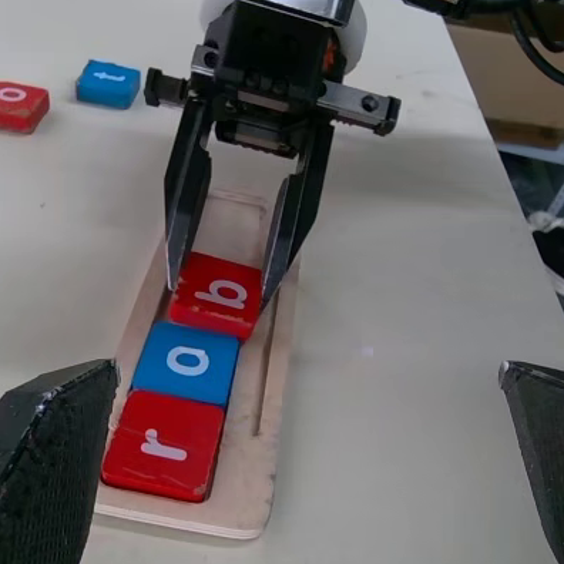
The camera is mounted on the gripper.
1. How wide does the small blue block located at (x=184, y=362) measure?
a: 19.1 centimetres b: 10.4 centimetres c: 5.7 centimetres d: 3.1 centimetres
d: 3.1 centimetres
